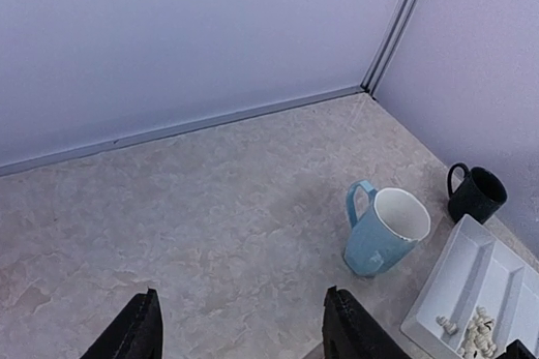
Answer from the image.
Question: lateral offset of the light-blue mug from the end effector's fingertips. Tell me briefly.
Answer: Approximately 6.4 inches right.

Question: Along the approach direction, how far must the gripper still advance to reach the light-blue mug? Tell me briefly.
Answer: Roughly 9.5 inches.

